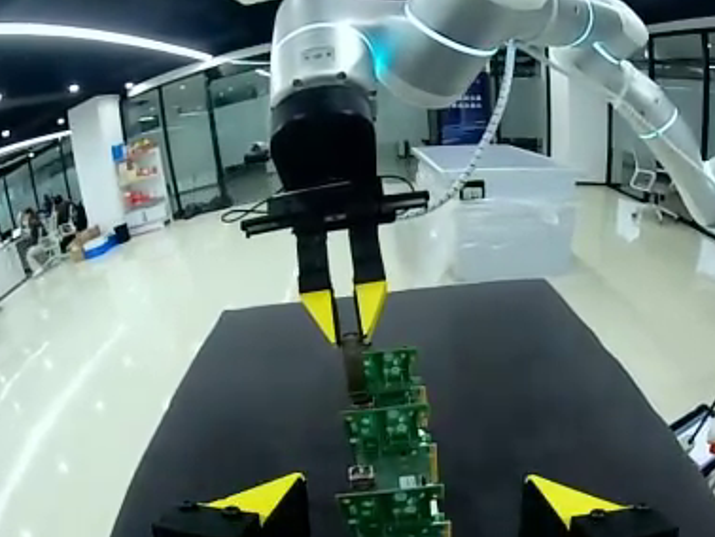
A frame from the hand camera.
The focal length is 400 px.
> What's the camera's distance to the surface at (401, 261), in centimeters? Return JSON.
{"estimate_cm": 309.0}
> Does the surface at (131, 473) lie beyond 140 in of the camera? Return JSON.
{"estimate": false}
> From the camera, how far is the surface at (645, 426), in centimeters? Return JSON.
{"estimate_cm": 36.7}
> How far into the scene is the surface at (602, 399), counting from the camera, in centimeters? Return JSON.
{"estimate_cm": 42.9}
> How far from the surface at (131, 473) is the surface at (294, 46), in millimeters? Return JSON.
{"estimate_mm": 1786}
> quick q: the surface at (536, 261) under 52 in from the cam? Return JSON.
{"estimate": false}
